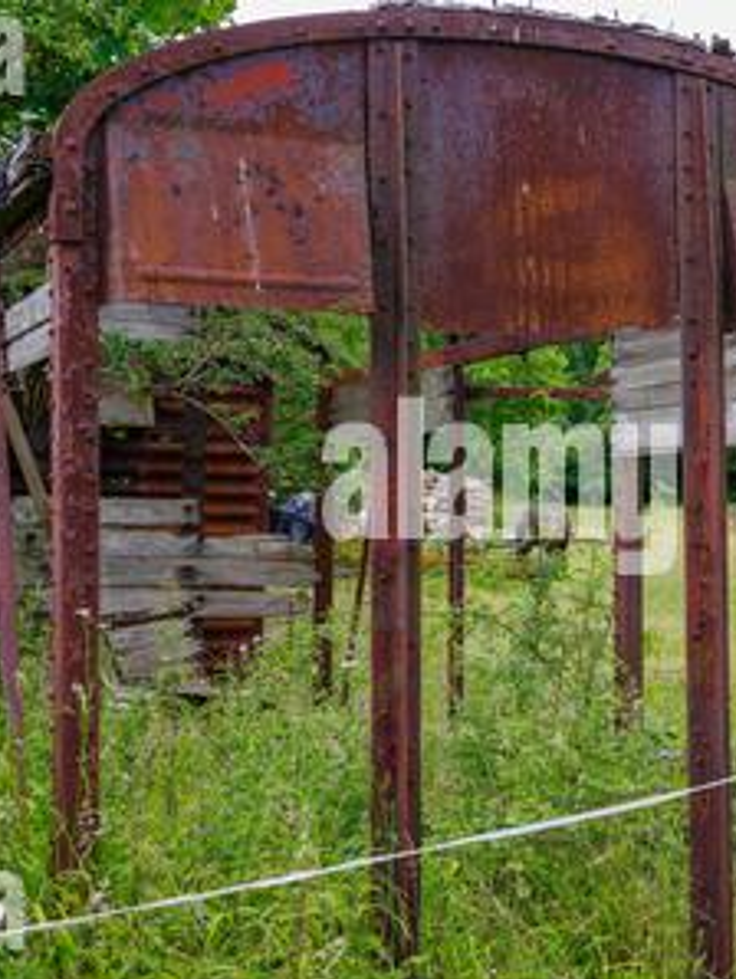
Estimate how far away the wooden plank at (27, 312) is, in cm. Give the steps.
Edges: (49, 285), (5, 340)
True size ≈ 28.7 cm
Size in the image = √((49 − 5)² + (340 − 285)²) = 70 px
Focal length ≈ 1450 px
Depth = focal length × true size / size in the image = 1450 × 28.7 / 70 = 594.5 cm
